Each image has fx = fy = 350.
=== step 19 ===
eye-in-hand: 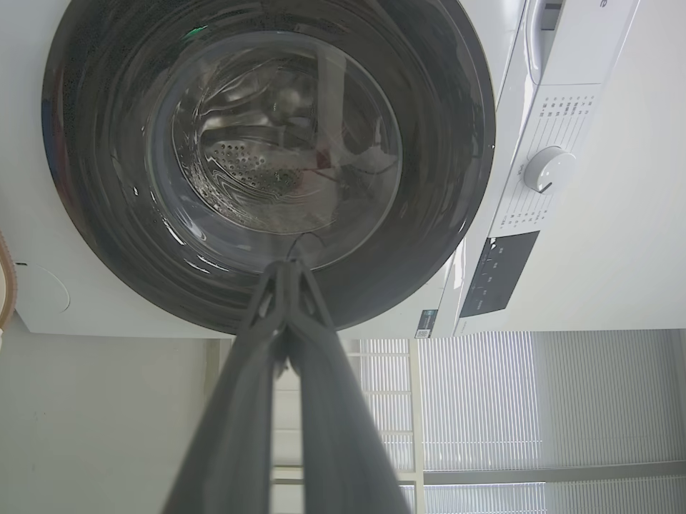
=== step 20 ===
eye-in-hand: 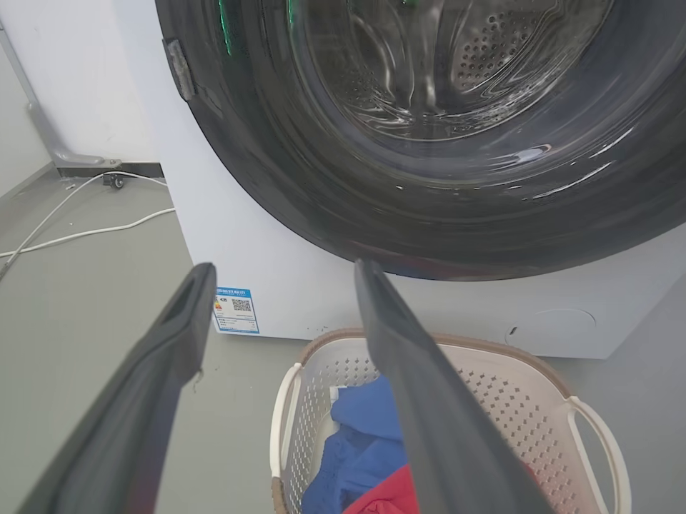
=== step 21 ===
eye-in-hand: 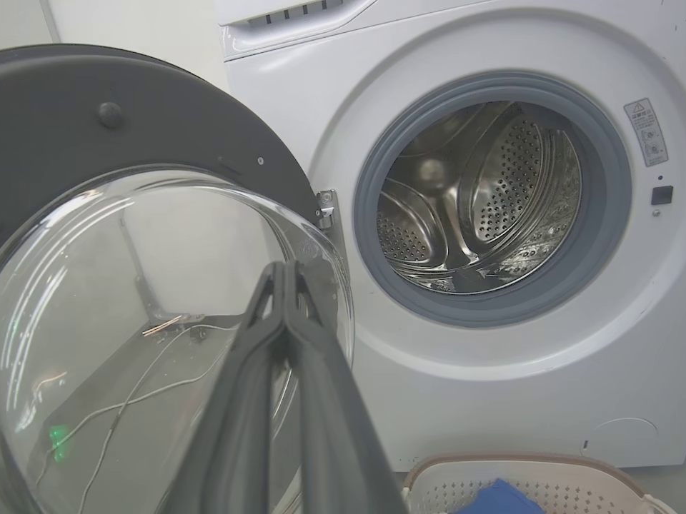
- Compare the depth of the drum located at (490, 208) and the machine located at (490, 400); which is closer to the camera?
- the machine
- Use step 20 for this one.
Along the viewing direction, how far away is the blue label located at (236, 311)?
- approximately 52.4 centimetres
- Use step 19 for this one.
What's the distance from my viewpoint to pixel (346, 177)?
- approximately 45.5 centimetres
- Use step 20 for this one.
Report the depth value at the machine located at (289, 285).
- approximately 47.9 centimetres
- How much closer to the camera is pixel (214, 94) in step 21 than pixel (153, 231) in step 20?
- 54.5 centimetres
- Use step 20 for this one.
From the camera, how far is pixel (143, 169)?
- approximately 101.8 centimetres
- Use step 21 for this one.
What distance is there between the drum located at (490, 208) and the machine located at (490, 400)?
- approximately 45.7 centimetres
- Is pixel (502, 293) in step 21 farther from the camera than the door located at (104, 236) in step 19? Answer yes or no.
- yes
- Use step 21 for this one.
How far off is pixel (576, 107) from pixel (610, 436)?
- approximately 50.0 centimetres
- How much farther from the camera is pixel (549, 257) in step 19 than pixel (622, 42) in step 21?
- 18.7 centimetres
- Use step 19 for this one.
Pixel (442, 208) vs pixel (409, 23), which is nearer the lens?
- pixel (409, 23)
